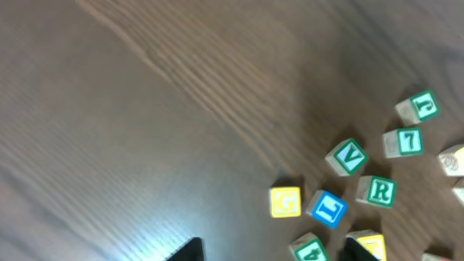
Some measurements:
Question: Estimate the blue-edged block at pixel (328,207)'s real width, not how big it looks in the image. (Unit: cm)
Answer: Approx. 3.6 centimetres.

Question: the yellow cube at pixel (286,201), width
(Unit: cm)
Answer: Approx. 3.2 centimetres.

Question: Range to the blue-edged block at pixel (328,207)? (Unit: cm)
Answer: Approx. 29.5 centimetres.

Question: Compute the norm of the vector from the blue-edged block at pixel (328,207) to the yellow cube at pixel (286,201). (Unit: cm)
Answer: Approx. 4.5 centimetres.

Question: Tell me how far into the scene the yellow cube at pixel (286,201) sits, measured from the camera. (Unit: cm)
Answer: Approx. 29.2 centimetres.

